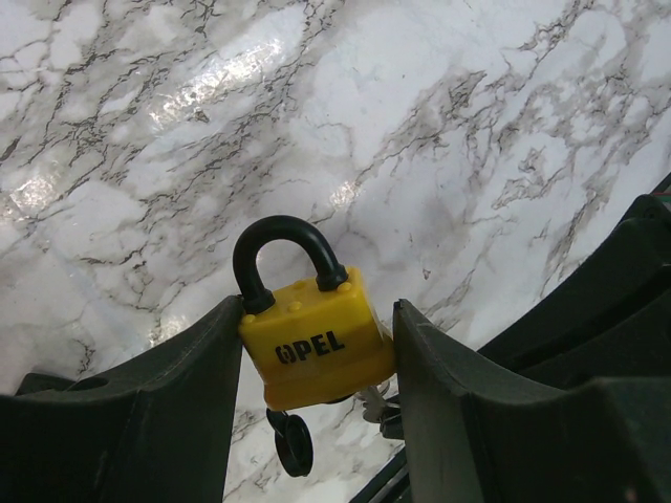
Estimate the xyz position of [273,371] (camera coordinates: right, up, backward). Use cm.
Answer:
(-2.2, -3.8, -13.6)

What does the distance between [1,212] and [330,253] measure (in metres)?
0.158

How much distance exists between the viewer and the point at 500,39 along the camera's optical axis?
30.2 centimetres

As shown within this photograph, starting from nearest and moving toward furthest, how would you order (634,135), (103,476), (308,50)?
(103,476) → (308,50) → (634,135)

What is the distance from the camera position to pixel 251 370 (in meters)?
0.250

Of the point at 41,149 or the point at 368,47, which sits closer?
the point at 41,149

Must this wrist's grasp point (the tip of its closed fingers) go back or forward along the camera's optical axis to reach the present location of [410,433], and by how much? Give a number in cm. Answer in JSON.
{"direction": "back", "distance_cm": 3.8}

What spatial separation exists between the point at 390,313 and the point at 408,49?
0.584ft

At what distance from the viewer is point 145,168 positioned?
0.676ft

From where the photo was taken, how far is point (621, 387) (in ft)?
0.112

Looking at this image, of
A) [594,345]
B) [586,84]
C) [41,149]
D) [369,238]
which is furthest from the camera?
[586,84]

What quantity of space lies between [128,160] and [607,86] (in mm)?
402

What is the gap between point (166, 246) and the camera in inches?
8.52

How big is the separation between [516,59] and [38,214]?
33.0cm

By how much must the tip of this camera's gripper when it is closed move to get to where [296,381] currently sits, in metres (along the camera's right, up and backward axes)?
(-0.008, -0.023, 0.012)

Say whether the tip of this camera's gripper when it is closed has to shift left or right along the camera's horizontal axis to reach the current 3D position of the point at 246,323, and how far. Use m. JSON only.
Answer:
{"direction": "left", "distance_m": 0.023}

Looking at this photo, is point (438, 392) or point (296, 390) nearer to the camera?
point (438, 392)

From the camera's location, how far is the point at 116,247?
0.674 feet

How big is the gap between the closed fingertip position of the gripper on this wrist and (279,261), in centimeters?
10.4

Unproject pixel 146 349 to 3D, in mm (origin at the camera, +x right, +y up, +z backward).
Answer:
(-103, -50, -219)

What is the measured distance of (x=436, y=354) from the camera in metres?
0.092

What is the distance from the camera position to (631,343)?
0.120 m

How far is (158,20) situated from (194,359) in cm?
18.4

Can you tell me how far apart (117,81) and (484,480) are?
0.219m

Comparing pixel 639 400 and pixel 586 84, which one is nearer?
pixel 639 400

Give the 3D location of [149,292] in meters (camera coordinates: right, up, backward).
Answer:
(-0.100, -0.019, -0.216)

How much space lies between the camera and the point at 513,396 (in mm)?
63
